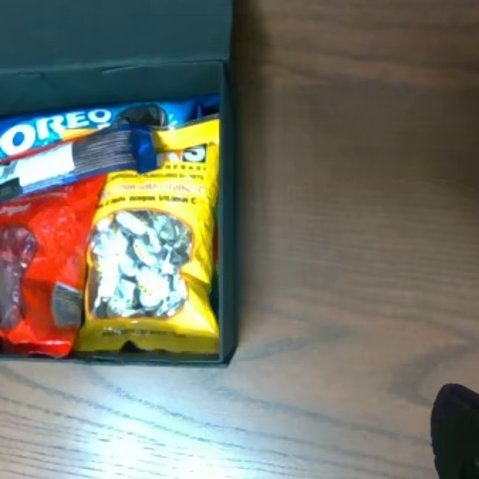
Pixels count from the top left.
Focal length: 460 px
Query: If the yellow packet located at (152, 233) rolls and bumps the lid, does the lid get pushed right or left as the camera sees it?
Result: left
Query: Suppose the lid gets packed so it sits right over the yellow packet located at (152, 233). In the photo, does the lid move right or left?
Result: right
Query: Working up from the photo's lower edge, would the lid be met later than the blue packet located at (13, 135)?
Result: yes
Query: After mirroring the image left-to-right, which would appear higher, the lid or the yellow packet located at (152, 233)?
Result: the lid
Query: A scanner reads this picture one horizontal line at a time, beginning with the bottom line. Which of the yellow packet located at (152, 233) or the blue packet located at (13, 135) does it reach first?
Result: the yellow packet
